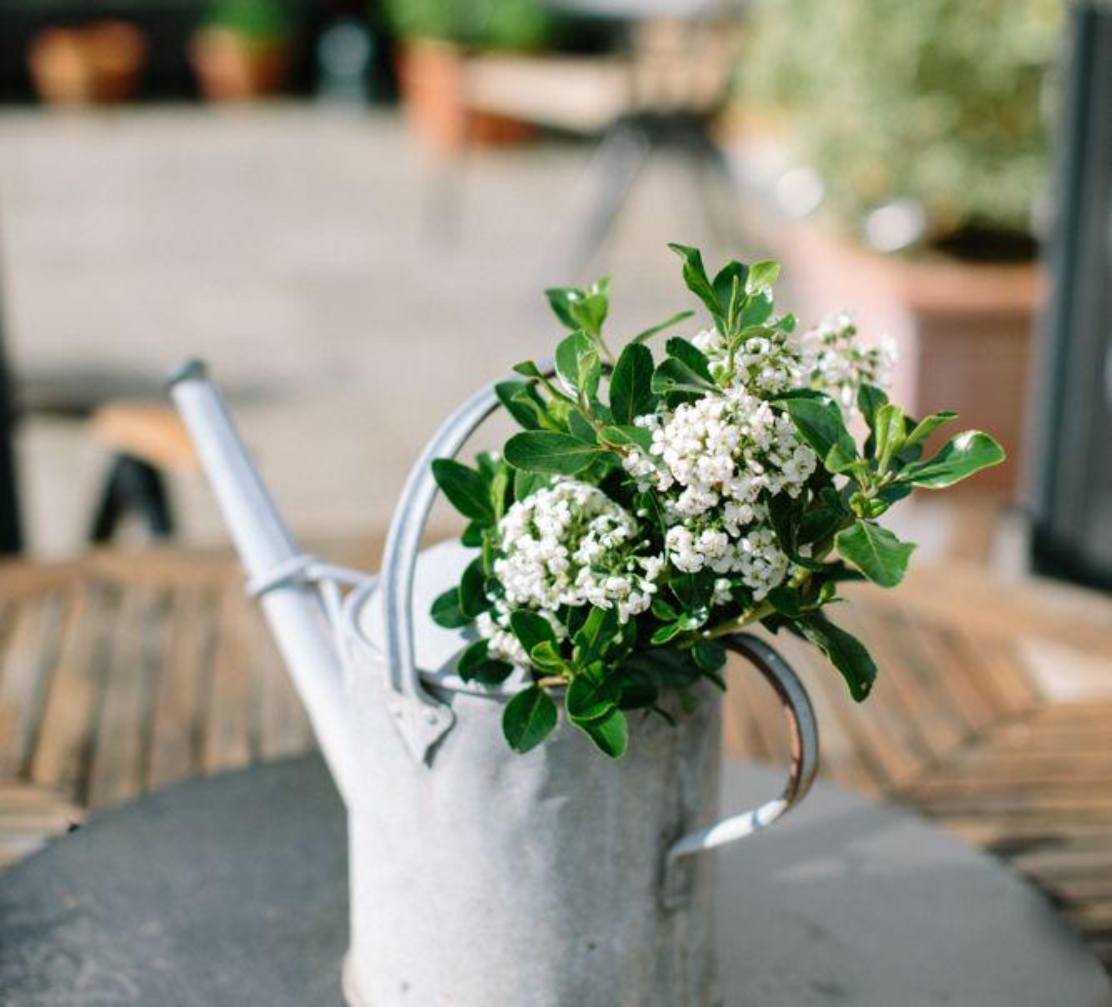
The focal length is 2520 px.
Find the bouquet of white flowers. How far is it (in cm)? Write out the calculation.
Pixel: (682, 506)
Edge pixels: (457, 666), (887, 365)
Size in the image = √((887 - 457)² + (666 - 365)²) = 525 px
Physical size ≈ 21.2 cm
Distance from the camera = focal length · physical size / size in the image = 2520 · 21.2 / 525 = 101.8 cm
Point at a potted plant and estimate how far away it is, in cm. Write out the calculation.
Pixel: (586, 639)
Edge pixels: (359, 1006), (786, 319)
Size in the image = √((786 - 359)² + (1006 - 319)²) = 809 px
Physical size ≈ 33.9 cm
Distance from the camera = focal length · physical size / size in the image = 2520 · 33.9 / 809 = 105.6 cm
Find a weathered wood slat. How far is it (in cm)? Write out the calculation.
Pixel: (125, 702)
Edge pixels: (110, 804), (144, 587)
Size in the image = √((144 - 110)² + (804 - 587)²) = 220 px
Physical size ≈ 14.4 cm
Distance from the camera = focal length · physical size / size in the image = 2520 · 14.4 / 220 = 164.9 cm
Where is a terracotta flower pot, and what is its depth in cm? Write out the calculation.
Pixel: (934, 330)
Edge pixels: (804, 224), (1024, 407)
Size in the image = √((1024 - 804)² + (407 - 224)²) = 286 px
Physical size ≈ 33.5 cm
Distance from the camera = focal length · physical size / size in the image = 2520 · 33.5 / 286 = 295.2 cm
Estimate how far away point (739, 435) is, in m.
0.99
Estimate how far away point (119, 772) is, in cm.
155.2
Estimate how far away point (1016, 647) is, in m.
1.72
